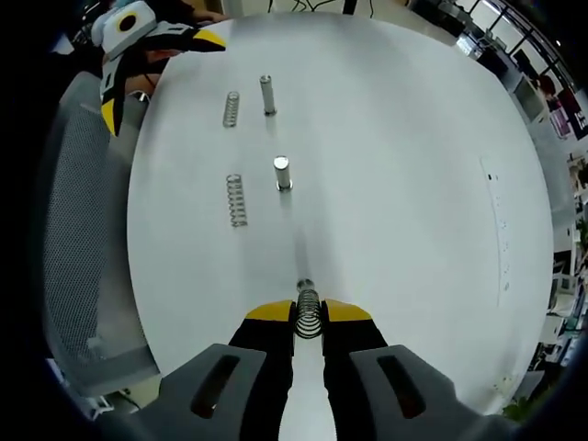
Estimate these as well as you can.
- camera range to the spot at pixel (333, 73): 23.2 cm
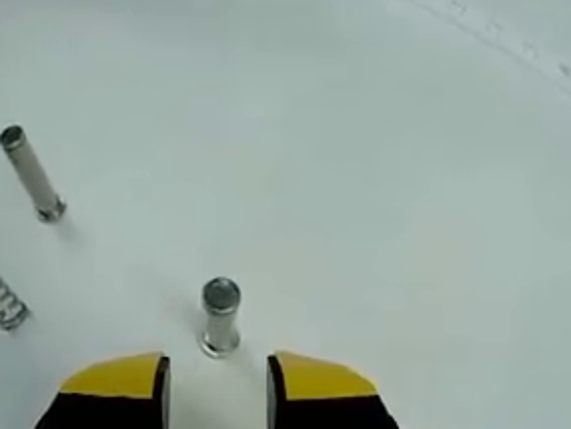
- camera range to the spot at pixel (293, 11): 31.2 cm
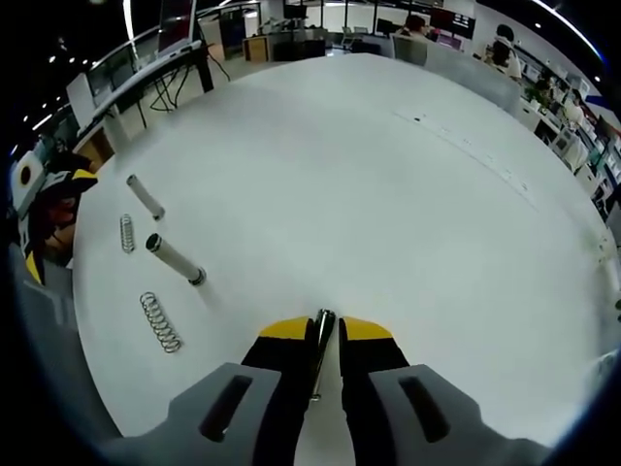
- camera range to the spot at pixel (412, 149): 22.8 cm
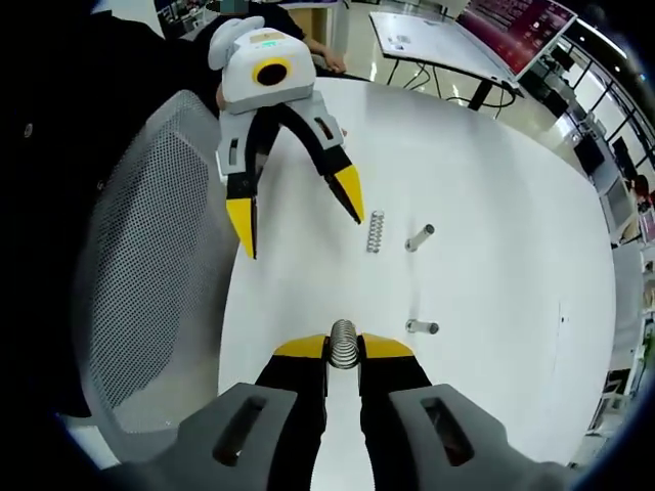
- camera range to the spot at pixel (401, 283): 24.7 cm
